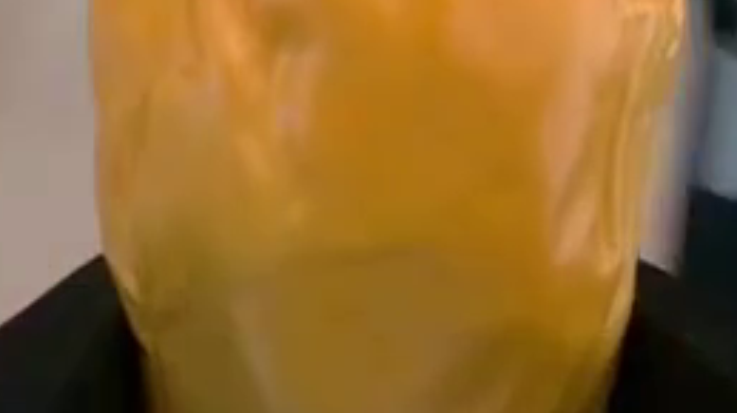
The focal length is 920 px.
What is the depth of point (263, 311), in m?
0.079
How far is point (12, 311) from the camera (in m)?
0.256
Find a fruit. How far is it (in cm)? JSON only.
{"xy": [362, 92], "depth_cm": 7.3}
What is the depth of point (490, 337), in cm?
7.9
